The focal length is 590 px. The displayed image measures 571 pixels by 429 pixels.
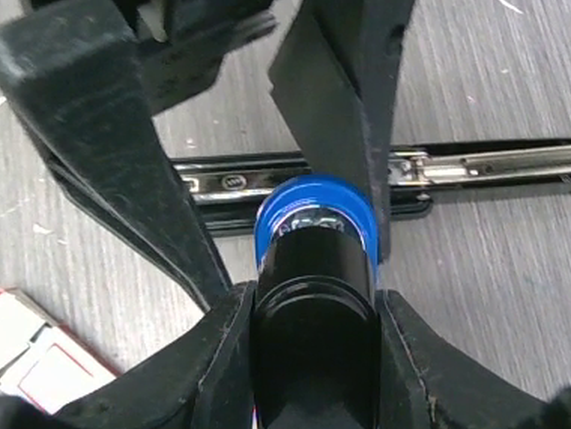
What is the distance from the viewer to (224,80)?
316 millimetres

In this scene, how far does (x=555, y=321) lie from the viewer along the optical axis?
278mm

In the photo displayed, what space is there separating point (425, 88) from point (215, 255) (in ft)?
0.625

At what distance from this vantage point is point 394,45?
0.505 ft

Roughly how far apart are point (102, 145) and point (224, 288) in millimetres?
62

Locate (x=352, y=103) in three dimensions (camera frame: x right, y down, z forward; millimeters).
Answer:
(18, -30, 161)

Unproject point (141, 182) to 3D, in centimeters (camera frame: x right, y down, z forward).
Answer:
(-3.2, -0.7, 13.3)

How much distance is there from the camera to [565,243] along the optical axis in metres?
0.286

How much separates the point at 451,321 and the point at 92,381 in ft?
0.559

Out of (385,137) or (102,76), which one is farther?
(385,137)

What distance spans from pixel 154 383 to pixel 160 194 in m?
0.061

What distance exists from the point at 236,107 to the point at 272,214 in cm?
15.3

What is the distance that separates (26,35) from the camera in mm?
96

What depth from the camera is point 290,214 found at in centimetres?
16.8

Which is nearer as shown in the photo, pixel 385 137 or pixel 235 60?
pixel 385 137

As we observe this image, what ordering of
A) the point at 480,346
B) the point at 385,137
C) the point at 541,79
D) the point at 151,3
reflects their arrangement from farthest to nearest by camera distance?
the point at 541,79, the point at 480,346, the point at 385,137, the point at 151,3

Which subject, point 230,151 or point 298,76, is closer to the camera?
point 298,76

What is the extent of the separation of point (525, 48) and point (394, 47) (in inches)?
7.51

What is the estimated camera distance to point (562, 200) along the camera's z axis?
0.291 meters

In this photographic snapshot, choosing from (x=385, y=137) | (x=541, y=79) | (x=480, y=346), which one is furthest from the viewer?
(x=541, y=79)

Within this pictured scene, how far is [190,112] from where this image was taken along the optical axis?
0.314 meters

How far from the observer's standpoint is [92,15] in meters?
0.099

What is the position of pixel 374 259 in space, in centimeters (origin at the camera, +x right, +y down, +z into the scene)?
(2.7, 1.4, 17.6)
